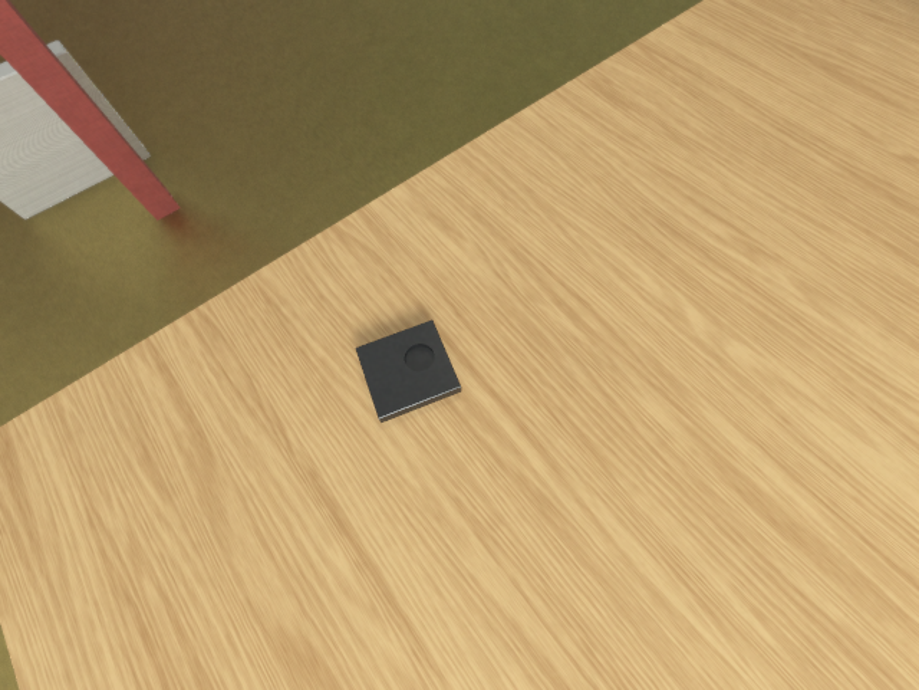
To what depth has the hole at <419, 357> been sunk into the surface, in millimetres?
~5 millimeters

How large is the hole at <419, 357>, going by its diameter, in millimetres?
~22 millimeters

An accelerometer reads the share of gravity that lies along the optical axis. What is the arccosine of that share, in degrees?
~26°

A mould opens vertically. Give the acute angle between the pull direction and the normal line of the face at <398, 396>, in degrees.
~0°

